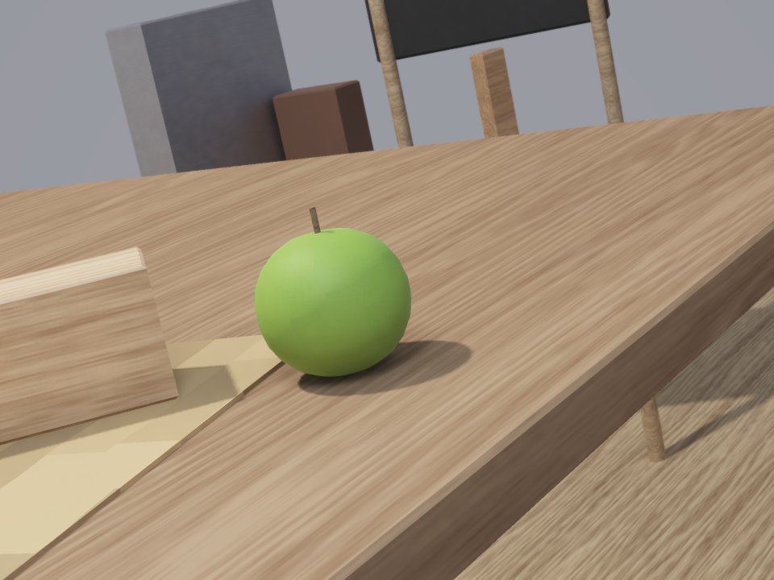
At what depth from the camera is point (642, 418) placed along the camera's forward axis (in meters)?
2.183

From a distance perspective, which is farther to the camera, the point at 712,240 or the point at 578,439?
the point at 712,240

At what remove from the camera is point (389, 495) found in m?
0.413

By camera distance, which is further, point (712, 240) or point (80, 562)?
point (712, 240)

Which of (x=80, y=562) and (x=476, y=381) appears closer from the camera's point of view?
(x=80, y=562)

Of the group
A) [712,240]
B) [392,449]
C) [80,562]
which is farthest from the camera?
[712,240]

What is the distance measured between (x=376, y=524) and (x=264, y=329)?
0.153 meters

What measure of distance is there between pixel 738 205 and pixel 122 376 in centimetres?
32.0

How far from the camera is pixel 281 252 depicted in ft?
1.744

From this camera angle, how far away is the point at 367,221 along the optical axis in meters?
0.850

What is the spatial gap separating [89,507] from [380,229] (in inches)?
15.37

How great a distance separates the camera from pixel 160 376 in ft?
1.802

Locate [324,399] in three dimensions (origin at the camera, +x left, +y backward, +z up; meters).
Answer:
(0.023, -0.518, -0.041)

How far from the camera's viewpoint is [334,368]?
0.527 m

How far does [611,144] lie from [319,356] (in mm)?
472

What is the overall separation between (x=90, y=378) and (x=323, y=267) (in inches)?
4.15

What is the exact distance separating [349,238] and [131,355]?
99 mm

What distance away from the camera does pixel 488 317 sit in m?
0.581

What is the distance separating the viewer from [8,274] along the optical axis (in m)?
0.937

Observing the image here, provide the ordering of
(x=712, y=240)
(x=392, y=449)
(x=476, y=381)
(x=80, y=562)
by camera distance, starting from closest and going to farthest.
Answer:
(x=80, y=562), (x=392, y=449), (x=476, y=381), (x=712, y=240)

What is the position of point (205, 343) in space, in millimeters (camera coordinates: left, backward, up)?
(82, -631, -24)

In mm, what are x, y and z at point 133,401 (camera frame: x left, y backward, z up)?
(100, -549, -44)

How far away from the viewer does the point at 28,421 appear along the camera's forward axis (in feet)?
1.776
